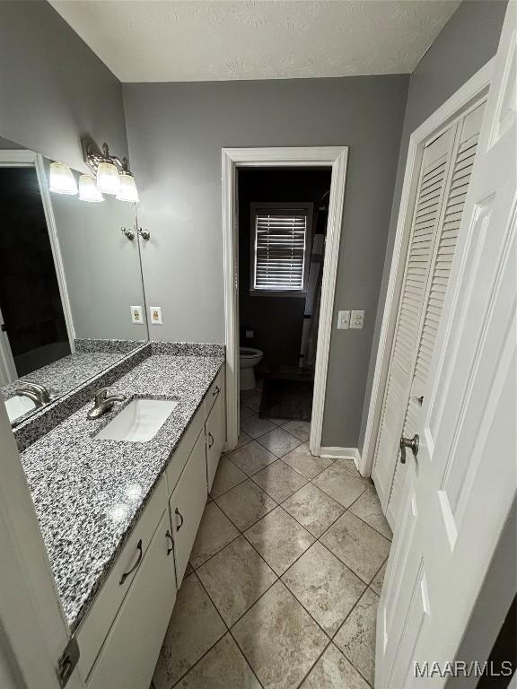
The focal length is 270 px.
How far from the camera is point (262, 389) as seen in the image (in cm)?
321

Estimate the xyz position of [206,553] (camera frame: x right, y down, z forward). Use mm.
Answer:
(-275, 1111, 1418)

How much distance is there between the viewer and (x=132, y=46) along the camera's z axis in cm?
123

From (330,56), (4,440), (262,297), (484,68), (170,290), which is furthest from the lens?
(262,297)

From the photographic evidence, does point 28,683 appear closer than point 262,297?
Yes

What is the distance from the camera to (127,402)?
1.33 meters

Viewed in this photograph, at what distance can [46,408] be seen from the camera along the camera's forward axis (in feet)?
3.51

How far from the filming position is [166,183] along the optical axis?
63.7 inches

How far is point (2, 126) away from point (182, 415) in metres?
1.24

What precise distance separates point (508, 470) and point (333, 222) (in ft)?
5.06

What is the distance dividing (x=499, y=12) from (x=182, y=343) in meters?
1.95

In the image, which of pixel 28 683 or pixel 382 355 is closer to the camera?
pixel 28 683

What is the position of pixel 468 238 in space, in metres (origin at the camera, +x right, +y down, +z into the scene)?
(0.51, -0.26, 0.64)

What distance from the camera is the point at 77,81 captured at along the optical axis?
122 cm

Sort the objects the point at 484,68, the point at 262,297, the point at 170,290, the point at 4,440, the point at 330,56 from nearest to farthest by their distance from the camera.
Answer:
1. the point at 4,440
2. the point at 484,68
3. the point at 330,56
4. the point at 170,290
5. the point at 262,297

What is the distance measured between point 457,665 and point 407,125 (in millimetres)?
2006

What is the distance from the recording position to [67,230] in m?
1.25

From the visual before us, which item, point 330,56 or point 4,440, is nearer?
point 4,440

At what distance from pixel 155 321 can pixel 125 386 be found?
1.82ft

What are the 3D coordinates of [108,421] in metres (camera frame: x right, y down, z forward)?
(-0.67, 0.34, 1.19)

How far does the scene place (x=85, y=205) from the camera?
137 cm

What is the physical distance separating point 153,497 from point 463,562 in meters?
0.82

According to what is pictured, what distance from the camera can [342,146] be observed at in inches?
58.7
